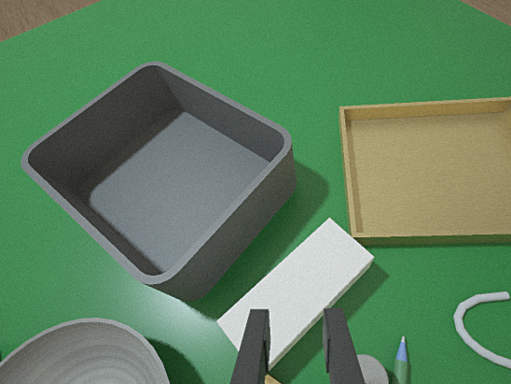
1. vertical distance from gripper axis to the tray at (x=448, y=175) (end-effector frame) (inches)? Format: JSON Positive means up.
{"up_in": 0.3}
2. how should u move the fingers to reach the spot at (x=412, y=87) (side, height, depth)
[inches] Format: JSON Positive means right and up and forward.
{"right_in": 5.9, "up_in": 3.6, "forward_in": 12.1}
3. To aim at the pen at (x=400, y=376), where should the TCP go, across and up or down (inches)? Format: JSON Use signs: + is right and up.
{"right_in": 3.1, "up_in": -4.2}
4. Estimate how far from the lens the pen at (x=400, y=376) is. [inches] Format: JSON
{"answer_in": 8.8}
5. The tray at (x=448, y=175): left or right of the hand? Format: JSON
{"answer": "right"}
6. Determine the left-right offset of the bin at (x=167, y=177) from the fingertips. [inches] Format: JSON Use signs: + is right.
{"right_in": -5.7}
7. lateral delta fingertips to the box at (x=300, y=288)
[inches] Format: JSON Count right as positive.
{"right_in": 0.2}
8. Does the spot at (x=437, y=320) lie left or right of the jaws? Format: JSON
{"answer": "right"}
